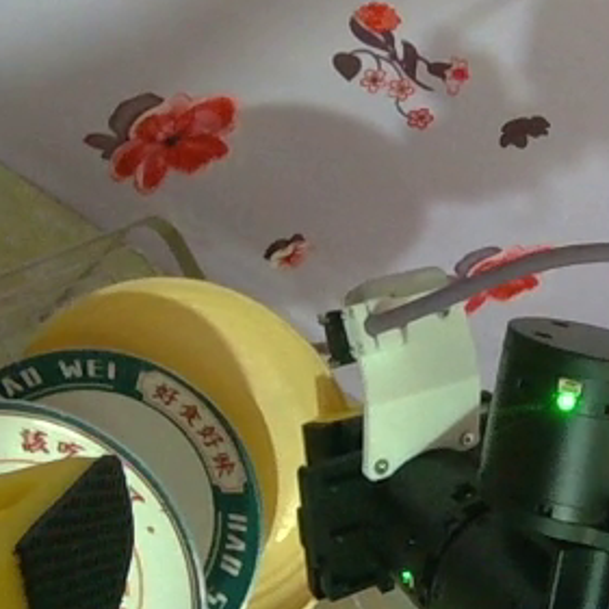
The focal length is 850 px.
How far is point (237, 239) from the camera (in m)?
0.731
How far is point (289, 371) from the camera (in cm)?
43.8
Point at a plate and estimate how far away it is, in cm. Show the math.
Pixel: (141, 402)
Edge pixels: (47, 354), (254, 582)
Apparent span = sqrt((254 - 47)**2 + (582 - 354)**2) = 308 px
Physical span ~ 15.4 cm
Distance = focal length * physical span / apparent span = 850 * 15.4 / 308 = 42.5 cm
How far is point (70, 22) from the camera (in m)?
0.574
